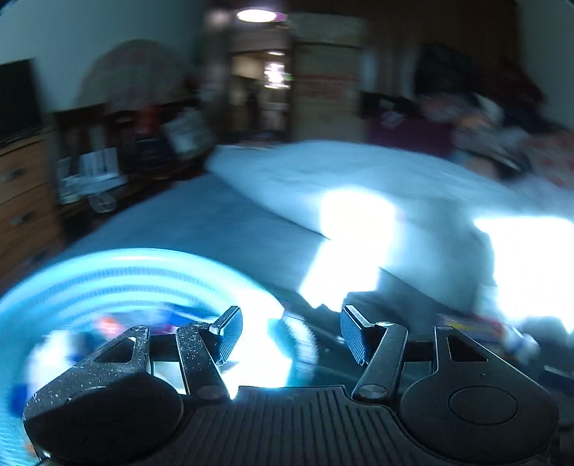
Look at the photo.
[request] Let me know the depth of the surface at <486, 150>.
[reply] 126.5 cm
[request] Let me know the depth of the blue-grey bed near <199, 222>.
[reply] 71.5 cm
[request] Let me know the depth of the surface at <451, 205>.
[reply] 58.0 cm
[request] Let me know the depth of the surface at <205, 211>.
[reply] 78.8 cm
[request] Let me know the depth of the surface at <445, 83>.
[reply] 133.0 cm
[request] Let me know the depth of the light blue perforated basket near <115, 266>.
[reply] 33.3 cm
